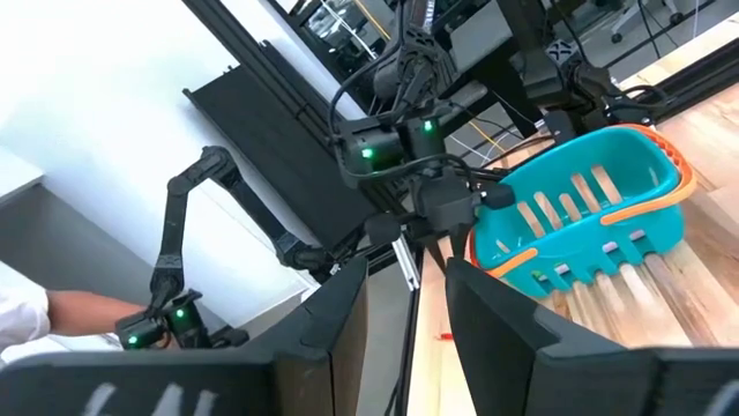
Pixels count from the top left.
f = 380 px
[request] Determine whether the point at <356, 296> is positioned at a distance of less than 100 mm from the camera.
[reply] Yes.
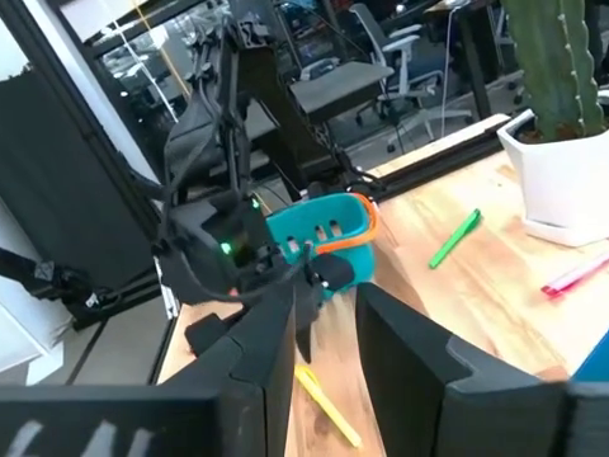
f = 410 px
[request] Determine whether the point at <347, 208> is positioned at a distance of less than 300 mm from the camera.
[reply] No.
